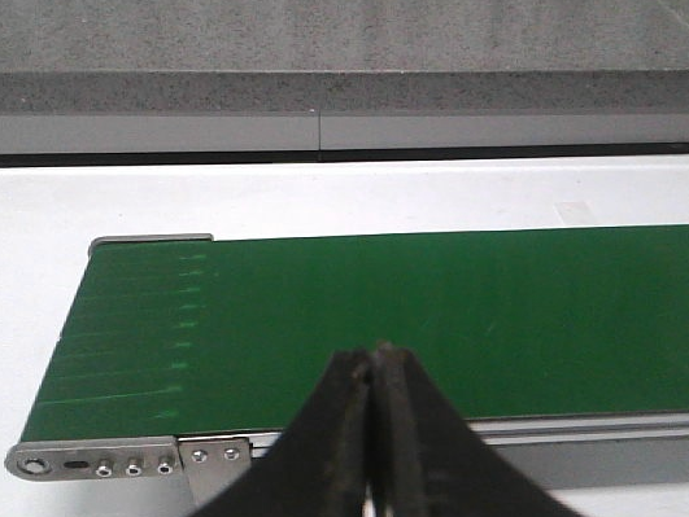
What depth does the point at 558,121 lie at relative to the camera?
61.0 centimetres

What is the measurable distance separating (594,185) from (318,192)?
0.858ft

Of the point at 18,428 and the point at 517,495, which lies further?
the point at 18,428

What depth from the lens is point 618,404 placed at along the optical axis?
1.080 ft

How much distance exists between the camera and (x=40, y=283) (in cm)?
49.4

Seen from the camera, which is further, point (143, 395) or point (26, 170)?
point (26, 170)

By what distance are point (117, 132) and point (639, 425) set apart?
1.630 feet

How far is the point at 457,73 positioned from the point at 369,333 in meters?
0.297

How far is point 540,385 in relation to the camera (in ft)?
1.111

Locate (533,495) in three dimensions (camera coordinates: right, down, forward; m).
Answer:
(0.021, 0.026, 0.071)

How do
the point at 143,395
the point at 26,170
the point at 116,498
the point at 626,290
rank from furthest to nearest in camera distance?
the point at 26,170 > the point at 626,290 > the point at 116,498 > the point at 143,395

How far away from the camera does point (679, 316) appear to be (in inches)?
14.74

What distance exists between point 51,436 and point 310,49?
405 millimetres

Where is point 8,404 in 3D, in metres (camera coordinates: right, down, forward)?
(-0.211, 0.092, 0.413)

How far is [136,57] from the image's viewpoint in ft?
1.873

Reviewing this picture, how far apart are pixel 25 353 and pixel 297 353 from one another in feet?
0.684

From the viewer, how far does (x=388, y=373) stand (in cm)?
10.6

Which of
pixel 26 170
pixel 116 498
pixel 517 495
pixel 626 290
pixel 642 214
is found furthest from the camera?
pixel 26 170

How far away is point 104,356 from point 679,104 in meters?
0.541

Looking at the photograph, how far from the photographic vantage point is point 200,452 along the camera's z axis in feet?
1.053

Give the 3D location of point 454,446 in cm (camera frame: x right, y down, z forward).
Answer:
(1.4, 2.4, 8.3)

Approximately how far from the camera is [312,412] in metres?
0.094

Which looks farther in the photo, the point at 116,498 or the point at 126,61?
the point at 126,61
